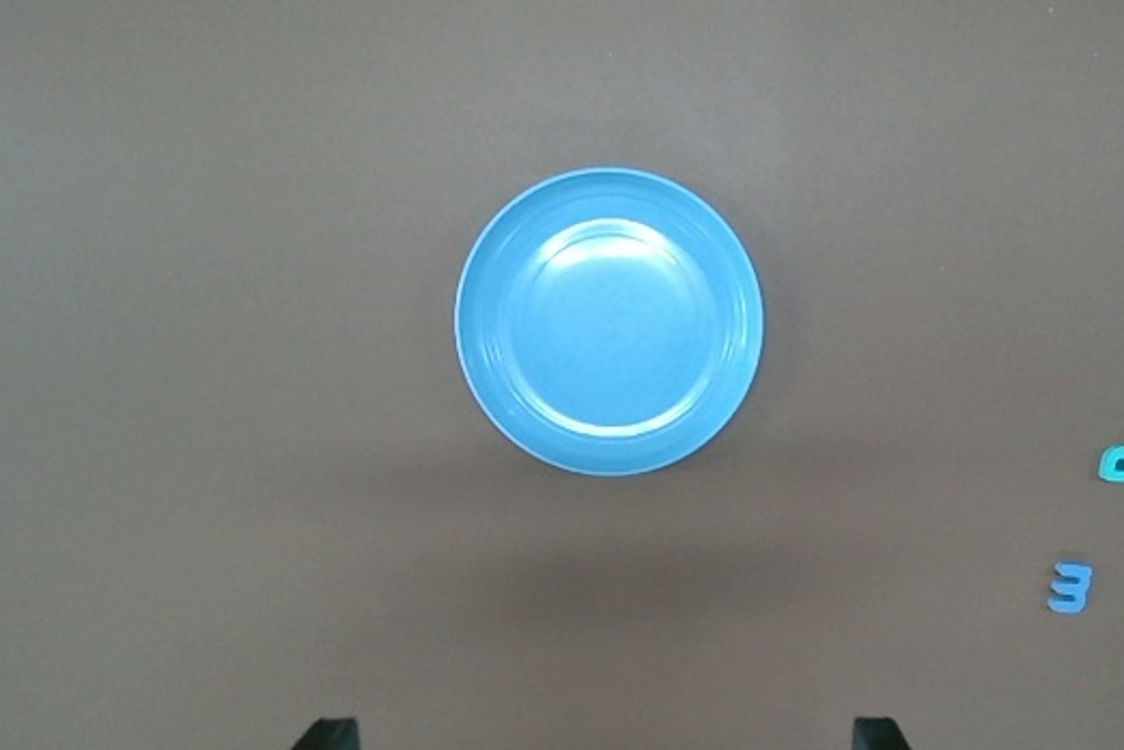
Verify: width of the blue plate > 10 centimeters?
Answer: Yes.
